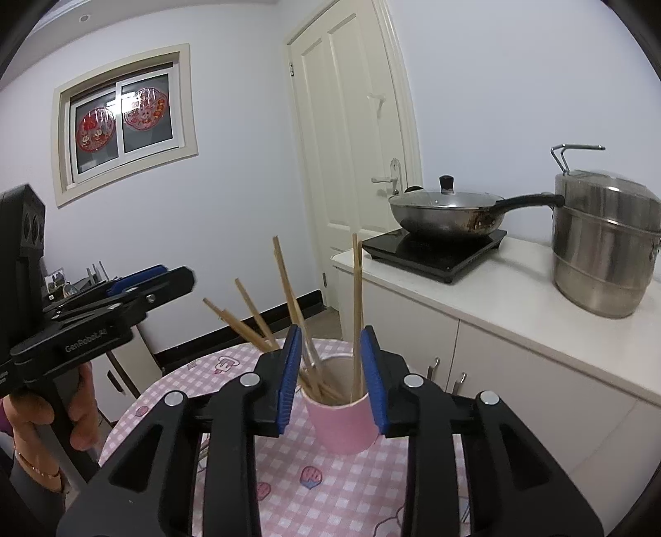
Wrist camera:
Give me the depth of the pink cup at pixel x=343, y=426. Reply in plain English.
22.1cm or so.
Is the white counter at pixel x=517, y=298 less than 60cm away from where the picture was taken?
Yes
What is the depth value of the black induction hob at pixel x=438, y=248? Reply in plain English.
It's roughly 54.8cm from the lens.
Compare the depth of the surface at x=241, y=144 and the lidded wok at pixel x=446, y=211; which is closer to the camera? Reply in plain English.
The lidded wok at pixel x=446, y=211 is nearer the lens.
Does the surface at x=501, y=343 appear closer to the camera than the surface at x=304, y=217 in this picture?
Yes
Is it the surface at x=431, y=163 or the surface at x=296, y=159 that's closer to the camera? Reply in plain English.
The surface at x=431, y=163 is closer to the camera.
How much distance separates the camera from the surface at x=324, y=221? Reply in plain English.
The depth is 163.2cm.
